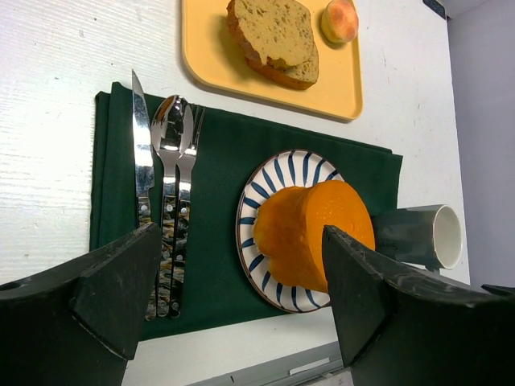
For the fingertips to be even with the striped plate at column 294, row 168, the arm must advance 8.0 inches.
The lateral move that lines the hand up with the striped plate is 2.3 inches to the right.
In this image, the small bun sits on the gripper's right.
In the pointing direction, the distance still to close between the jaws and the small bun is 16.2 inches.
